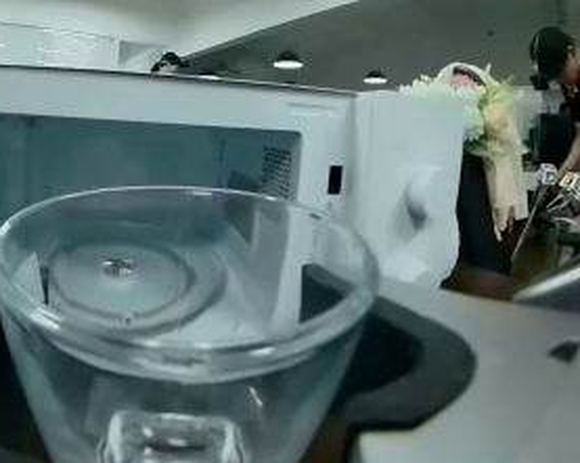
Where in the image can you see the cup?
(181, 369)

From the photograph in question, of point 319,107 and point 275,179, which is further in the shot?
point 275,179

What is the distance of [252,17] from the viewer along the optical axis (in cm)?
336.4

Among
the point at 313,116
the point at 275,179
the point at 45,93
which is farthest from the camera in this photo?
the point at 275,179

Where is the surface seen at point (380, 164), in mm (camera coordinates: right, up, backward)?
(67, 46, -240)

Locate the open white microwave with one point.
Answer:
(135,177)

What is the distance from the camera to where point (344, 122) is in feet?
0.801

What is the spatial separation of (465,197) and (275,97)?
609mm

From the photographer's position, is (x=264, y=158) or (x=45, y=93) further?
(x=264, y=158)

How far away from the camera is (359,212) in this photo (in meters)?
0.253

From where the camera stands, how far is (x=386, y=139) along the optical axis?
0.235m

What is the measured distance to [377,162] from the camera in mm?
239

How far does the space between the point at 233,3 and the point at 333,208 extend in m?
4.437

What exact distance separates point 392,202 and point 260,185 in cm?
12.5

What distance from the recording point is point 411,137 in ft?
0.797

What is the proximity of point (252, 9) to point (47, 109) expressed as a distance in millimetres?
4140

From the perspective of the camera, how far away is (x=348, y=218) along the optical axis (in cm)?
26.0

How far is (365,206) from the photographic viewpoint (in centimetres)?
24.9

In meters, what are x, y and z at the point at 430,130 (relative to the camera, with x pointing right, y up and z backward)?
(0.113, 0.072, -0.249)
